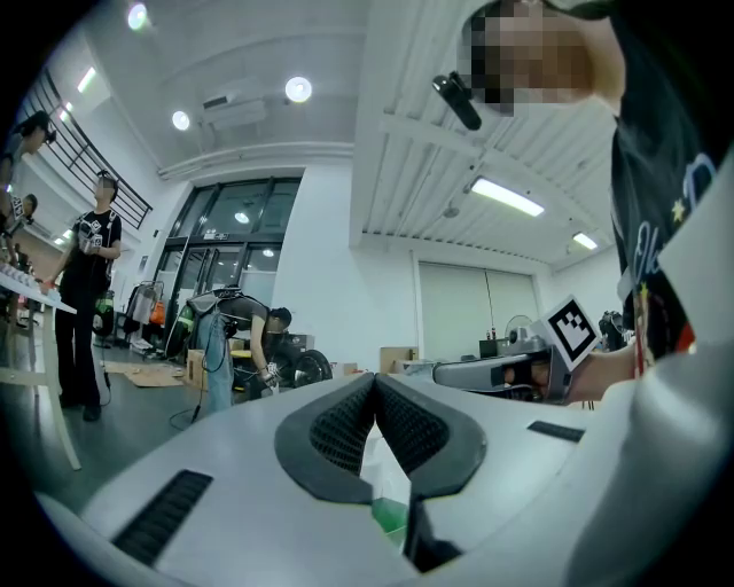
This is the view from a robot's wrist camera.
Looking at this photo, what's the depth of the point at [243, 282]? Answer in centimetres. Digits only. 284.5
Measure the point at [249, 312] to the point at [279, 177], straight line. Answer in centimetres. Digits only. 406.5
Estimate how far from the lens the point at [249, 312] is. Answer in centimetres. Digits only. 118.6
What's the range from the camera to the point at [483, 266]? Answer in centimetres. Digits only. 332.8
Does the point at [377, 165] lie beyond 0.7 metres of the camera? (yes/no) yes
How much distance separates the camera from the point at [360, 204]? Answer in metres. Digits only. 1.993
